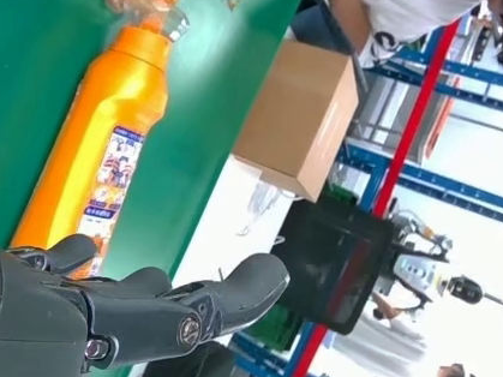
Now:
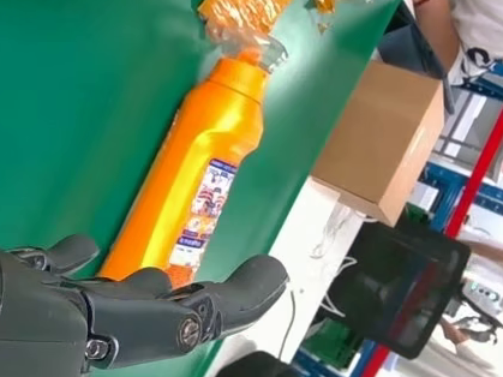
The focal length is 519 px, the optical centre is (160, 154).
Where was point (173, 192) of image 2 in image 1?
[78, 162]
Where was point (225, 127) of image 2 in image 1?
[128, 94]
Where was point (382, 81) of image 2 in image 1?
[298, 60]
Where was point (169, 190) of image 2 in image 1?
[74, 160]
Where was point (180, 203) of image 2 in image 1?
[86, 173]
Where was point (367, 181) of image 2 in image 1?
[287, 159]
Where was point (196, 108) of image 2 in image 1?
[99, 77]
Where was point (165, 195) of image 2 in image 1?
[69, 165]
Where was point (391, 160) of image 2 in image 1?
[307, 134]
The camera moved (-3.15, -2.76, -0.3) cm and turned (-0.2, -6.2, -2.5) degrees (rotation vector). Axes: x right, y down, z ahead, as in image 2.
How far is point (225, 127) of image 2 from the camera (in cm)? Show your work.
Match in image 1: (128, 94)
Lens distortion: small
With the camera's turn undone = (128, 94) rotated by (0.2, 6.2, 2.5) degrees = (187, 92)
Shift in x = 187 − 225 = -38 px
Pixels from centre = 187 − 160 = 27 px
Depth = (focal length × move right − pixels from centre × move ahead) ÷ shift = (519 × (-3.15) − 27 × (-0.3)) ÷ (-38) = (-1634.85 − (-8.1)) ÷ (-38) = -1626.75 ÷ (-38) = 42.8 cm
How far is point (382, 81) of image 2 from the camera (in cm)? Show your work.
Match in image 1: (298, 60)
Lens distortion: small
With the camera's turn undone = (298, 60) rotated by (0.2, 6.2, 2.5) degrees = (364, 62)
Shift in y = 62 − 81 = -19 px
Pixels from centre = 62 − 154 = -92 px
Depth = (focal length × move down − pixels from centre × move ahead) ÷ shift = (519 × (-2.76) − (-92) × (-0.3)) ÷ (-19) = (-1432.44 − 27.6) ÷ (-19) = -1460.04 ÷ (-19) = 76.8 cm
